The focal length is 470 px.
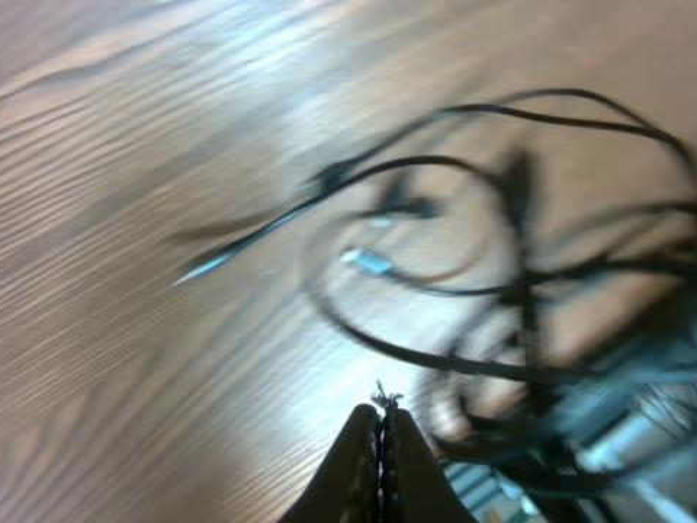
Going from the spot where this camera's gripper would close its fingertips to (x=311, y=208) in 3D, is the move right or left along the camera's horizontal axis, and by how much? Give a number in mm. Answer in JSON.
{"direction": "left", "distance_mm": 30}

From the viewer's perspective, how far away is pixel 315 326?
1.084 feet

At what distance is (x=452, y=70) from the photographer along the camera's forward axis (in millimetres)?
305

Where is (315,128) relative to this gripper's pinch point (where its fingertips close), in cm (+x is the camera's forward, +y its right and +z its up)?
(20.2, -2.7, 11.7)

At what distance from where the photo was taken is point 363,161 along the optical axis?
1.011 ft

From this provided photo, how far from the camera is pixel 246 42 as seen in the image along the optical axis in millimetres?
277

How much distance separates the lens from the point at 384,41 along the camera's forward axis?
0.292 metres

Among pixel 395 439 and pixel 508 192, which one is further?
pixel 508 192

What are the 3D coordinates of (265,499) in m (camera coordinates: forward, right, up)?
(0.357, -0.062, -0.177)

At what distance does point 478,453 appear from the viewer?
0.375 metres

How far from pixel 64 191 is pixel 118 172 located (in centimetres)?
3.0

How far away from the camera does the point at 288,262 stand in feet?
1.034

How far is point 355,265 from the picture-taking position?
325 mm

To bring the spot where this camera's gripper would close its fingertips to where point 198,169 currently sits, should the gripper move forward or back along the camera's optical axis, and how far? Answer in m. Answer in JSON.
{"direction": "forward", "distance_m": 0.194}

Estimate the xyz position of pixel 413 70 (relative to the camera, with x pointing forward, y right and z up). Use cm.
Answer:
(30.0, 4.2, 12.3)

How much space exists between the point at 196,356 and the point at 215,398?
0.111ft

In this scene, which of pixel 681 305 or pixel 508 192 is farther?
pixel 681 305

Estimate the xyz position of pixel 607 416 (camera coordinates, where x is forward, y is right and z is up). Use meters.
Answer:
(0.384, 0.221, -0.132)

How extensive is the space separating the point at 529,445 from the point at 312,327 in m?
0.205

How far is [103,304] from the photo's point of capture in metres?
0.297

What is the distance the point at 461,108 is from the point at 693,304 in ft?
0.843

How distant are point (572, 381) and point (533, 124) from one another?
0.694ft

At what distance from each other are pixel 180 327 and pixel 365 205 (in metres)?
0.142

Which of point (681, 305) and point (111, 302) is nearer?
point (111, 302)

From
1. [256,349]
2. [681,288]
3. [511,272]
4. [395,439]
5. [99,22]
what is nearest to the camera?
[395,439]

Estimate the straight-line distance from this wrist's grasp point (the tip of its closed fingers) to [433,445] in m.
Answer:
0.314

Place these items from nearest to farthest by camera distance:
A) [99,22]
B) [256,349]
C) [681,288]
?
[99,22]
[256,349]
[681,288]
